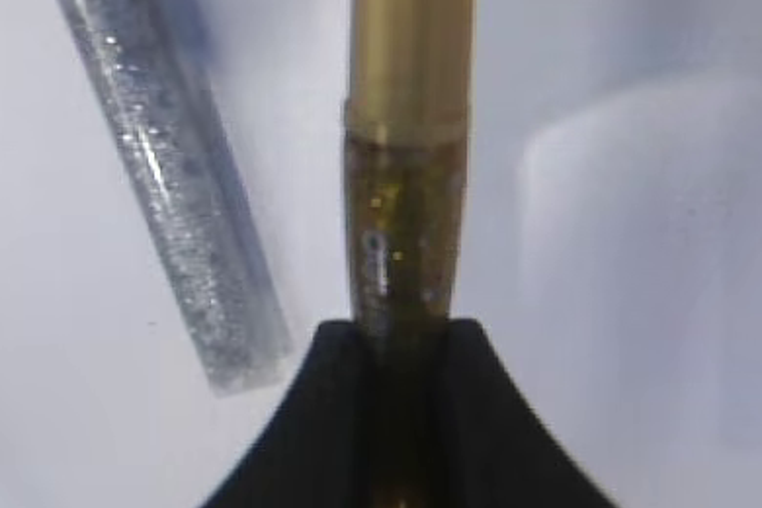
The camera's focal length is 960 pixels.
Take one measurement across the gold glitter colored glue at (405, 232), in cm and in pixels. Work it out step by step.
Physical span ≈ 1.2 cm
Endpoints: (347, 230), (458, 235)
Span in the image = √((458 − 347)² + (235 − 230)²) = 111 px
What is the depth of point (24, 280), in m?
0.192
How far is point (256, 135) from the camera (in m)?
0.170
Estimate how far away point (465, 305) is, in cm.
18.0
